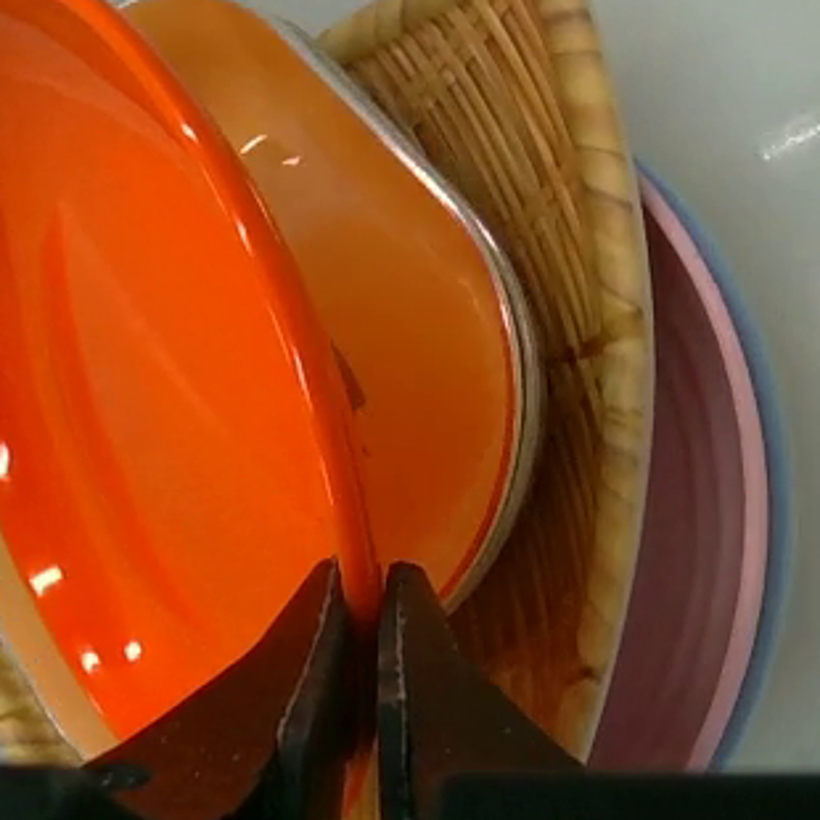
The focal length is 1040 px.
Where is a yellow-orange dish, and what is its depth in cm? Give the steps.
Pixel: (403, 324)
Endpoints: (264, 20), (504, 541)
Size in pixels = sqrt((504 - 264)^2 + (541 - 20)^2) = 574 px
Physical size: about 9.4 cm
Distance = focal length * physical size / size in pixels = 1040 * 9.4 / 574 = 17.0 cm
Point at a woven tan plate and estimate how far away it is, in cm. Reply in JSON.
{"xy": [562, 162], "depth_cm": 18.6}
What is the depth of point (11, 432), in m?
0.209
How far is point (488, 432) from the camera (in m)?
0.164
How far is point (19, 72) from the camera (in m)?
0.167
